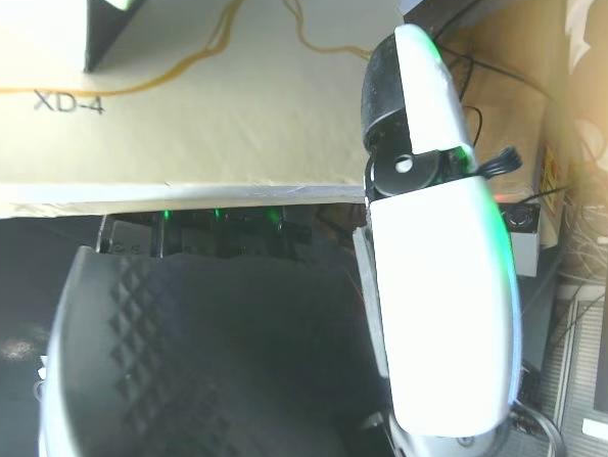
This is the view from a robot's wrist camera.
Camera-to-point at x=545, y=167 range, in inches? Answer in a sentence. Seen from the camera, the point at x=545, y=167 lies at a depth of 21.3 inches.
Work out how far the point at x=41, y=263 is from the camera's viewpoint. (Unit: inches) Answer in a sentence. Relative to the camera, the point at x=41, y=263 sits at a depth of 20.7 inches.
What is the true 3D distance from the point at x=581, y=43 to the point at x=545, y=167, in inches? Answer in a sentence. Measured in 3D, the distance from the point at x=581, y=43 to the point at x=545, y=167 is 9.2 inches.
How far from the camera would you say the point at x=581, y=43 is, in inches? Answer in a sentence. The range from the camera to the point at x=581, y=43 is 22.4 inches.
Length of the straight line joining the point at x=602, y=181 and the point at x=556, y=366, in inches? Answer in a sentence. The distance from the point at x=602, y=181 to the point at x=556, y=366 is 57.5 inches.
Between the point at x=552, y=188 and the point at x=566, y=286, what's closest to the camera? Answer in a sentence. Between the point at x=566, y=286 and the point at x=552, y=188, the nearer to the camera turns out to be the point at x=552, y=188.
